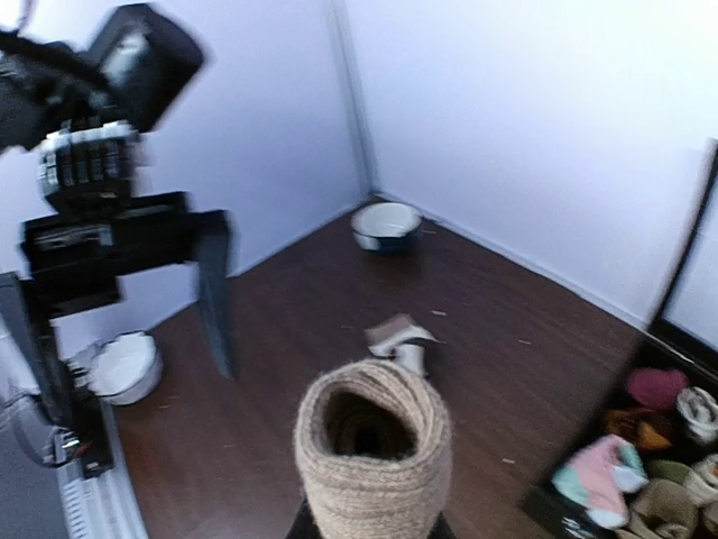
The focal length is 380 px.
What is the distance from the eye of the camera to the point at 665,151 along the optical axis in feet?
1.123

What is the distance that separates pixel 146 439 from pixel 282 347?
0.855ft

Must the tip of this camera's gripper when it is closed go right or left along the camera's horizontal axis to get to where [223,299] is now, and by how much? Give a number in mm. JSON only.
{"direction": "left", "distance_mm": 74}

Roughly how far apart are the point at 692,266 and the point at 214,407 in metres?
0.644

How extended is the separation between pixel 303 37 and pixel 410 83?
237 millimetres

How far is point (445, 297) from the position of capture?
59.5 centimetres

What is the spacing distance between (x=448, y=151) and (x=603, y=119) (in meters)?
0.306

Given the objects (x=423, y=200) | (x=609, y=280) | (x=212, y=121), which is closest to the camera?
(x=609, y=280)

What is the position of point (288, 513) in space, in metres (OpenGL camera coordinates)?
(-0.087, -0.282, -0.367)

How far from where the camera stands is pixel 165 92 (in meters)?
0.180

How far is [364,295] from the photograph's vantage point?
2.068 ft

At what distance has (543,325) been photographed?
51.3 cm

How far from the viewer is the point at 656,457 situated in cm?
27.7

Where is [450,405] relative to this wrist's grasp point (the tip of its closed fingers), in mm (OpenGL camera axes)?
(106, -119, -355)

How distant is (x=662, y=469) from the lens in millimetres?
248

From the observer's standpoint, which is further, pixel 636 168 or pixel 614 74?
pixel 636 168

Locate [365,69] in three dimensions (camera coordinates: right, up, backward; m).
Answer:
(0.001, 0.410, -0.719)

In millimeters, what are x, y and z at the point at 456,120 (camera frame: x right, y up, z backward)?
(157, 250, -607)

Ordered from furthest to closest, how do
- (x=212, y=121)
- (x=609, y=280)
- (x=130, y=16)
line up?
(x=212, y=121), (x=609, y=280), (x=130, y=16)

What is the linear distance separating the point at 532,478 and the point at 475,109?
0.532 meters

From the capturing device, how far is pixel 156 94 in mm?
177

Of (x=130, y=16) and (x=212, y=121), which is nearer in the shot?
(x=130, y=16)

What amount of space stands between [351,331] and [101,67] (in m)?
0.479

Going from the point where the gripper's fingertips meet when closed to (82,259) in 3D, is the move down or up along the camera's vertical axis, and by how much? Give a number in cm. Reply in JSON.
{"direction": "up", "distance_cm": 5.8}

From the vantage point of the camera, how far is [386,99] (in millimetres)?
719

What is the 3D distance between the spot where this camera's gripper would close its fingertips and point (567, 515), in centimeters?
29.2

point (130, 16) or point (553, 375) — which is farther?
point (553, 375)
